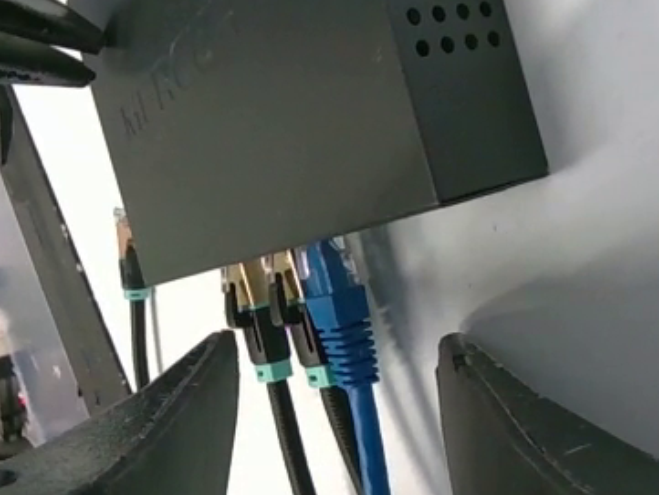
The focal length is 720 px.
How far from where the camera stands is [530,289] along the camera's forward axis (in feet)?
0.417

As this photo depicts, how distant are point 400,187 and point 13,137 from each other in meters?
0.466

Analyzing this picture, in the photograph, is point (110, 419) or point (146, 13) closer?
point (110, 419)

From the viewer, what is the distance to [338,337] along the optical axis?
155 millimetres

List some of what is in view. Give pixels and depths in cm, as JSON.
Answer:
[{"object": "blue plug", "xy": [331, 304], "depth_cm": 15.4}]

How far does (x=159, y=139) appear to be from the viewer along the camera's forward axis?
195 millimetres

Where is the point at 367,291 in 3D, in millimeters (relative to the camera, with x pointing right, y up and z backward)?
(9, -11, -171)

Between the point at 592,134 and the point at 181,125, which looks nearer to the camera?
the point at 592,134

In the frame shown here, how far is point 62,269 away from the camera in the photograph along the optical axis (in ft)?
1.539

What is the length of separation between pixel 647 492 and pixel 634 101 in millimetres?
57

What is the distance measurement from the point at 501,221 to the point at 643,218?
29 millimetres

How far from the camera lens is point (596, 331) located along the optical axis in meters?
0.117

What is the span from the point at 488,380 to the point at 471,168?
3.3 centimetres

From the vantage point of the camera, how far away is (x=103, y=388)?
453mm

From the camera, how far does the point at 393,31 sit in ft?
0.343

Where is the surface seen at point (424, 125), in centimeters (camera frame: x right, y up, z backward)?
(1.4, 1.8, -10.5)

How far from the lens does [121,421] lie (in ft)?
0.317

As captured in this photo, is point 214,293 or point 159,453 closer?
point 159,453
